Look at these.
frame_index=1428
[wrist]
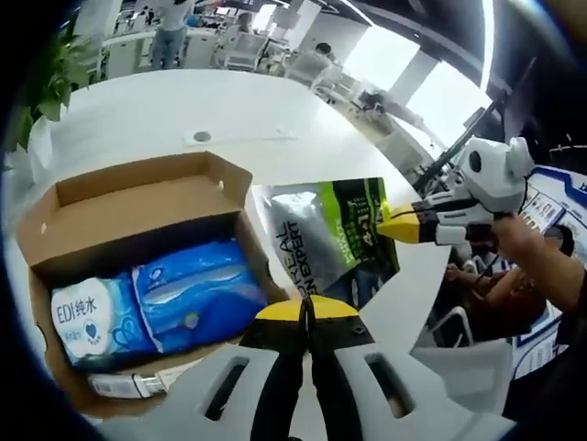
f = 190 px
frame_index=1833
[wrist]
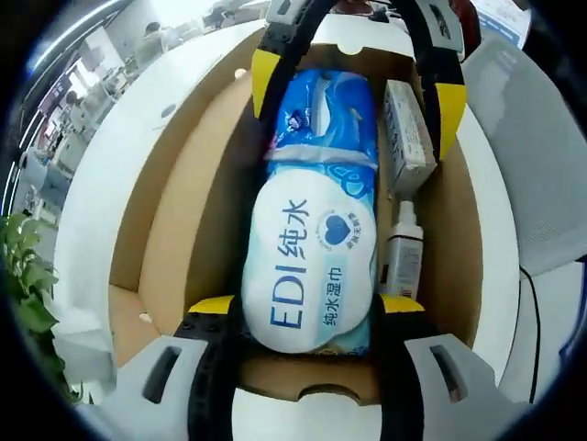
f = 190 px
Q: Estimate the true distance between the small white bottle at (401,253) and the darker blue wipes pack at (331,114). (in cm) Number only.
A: 12
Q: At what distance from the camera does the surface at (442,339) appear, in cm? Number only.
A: 5
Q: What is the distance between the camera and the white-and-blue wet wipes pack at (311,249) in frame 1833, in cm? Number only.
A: 11
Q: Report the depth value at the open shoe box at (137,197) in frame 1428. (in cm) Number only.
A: 20
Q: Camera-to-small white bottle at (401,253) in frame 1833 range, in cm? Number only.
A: 13
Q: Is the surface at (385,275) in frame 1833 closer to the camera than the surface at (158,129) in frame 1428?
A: Yes
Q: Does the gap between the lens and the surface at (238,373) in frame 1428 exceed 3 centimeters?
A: Yes
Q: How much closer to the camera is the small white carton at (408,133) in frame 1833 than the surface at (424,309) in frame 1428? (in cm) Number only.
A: 21
